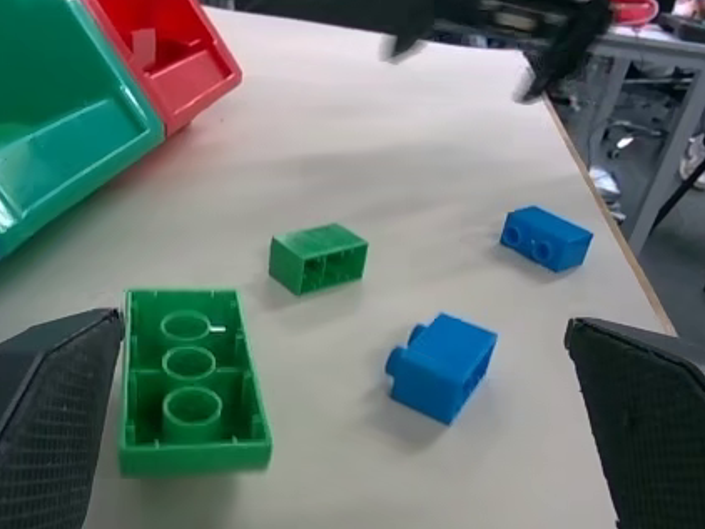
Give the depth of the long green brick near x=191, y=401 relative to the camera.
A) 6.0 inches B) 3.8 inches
A
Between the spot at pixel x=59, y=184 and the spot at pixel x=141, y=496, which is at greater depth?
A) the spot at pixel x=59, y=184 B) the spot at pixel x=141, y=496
A
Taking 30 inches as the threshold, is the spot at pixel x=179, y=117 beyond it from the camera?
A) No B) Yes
A
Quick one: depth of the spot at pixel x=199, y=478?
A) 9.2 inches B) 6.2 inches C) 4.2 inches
B
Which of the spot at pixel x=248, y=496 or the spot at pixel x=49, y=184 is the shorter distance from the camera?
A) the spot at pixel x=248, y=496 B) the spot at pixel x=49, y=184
A
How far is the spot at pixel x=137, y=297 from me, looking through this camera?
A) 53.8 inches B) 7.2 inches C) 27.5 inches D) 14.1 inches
B
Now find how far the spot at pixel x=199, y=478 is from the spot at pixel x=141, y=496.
0.6 inches.
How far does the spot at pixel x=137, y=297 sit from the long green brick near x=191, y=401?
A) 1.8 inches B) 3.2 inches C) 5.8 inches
A
